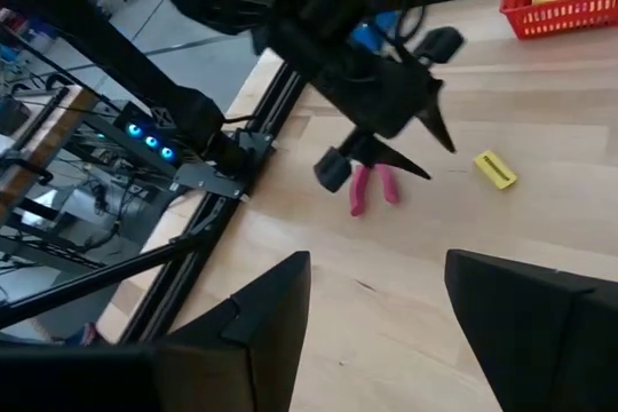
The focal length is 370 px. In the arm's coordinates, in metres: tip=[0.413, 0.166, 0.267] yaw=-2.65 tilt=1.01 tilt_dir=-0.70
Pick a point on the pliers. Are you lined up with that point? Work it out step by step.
Pliers: pixel (361, 179)
Spot straight below the gripper: (528, 375)
Gap right in the image ≈ -0.150 m
Gap up in the image ≈ 0.247 m
Image right, in the arm's axes = (cos(yaw), sin(yaw)) = (cos(-2.65), sin(-2.65)) = (-0.882, -0.472)
Image up, in the arm's axes = (-sin(yaw), cos(yaw)) = (0.472, -0.882)
Move = gap right · image right + gap up · image up = -0.150 · (-0.882, -0.472) + 0.247 · (0.472, -0.882) = (0.249, -0.147) m
Goal = tip + move = (0.413, 0.166) + (0.249, -0.147) = (0.662, 0.019) m
Distance to move = √(0.249² + (-0.147)²) = 0.289 m
Lined up (within 0.02 m)? 0.289 ≥ 0.02, so no
